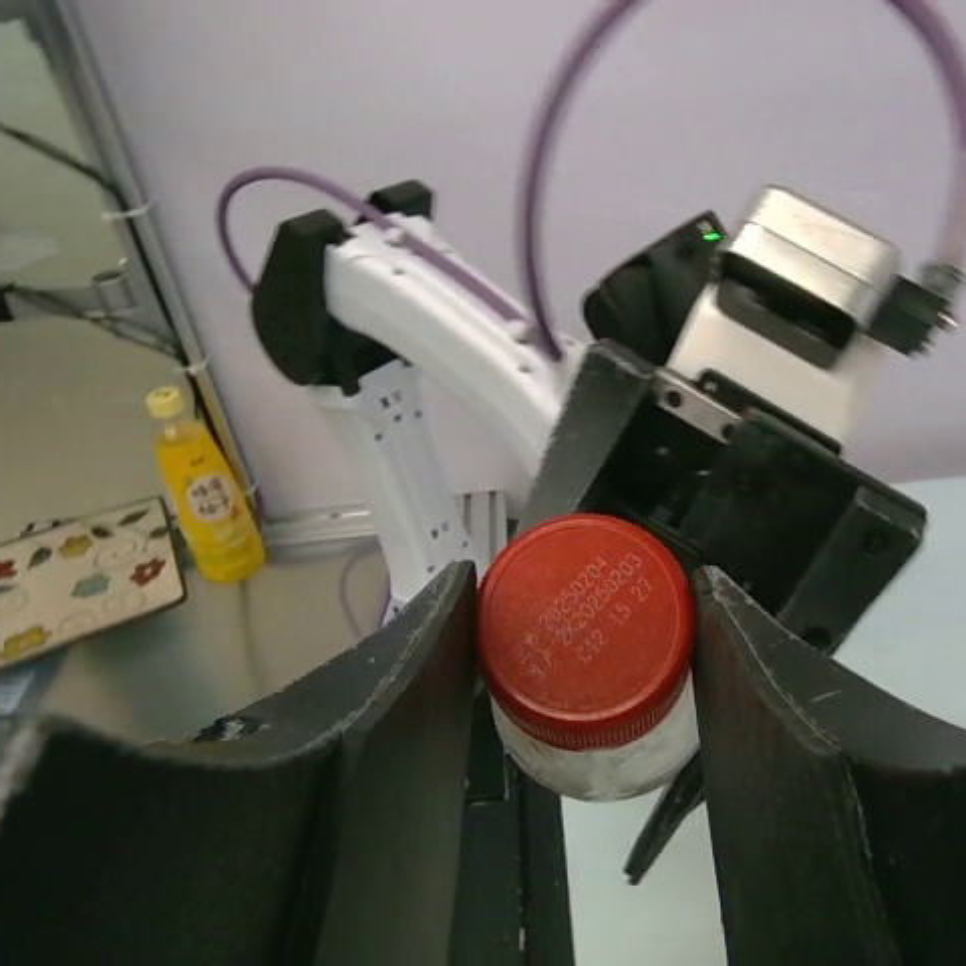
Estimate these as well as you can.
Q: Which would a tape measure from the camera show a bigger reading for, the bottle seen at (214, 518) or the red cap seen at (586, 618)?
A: The bottle.
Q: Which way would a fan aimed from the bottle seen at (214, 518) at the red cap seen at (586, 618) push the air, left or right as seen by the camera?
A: Right.
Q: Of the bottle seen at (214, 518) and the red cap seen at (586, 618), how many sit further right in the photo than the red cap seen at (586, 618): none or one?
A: None.
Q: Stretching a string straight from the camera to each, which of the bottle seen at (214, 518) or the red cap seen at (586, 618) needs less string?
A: The red cap.
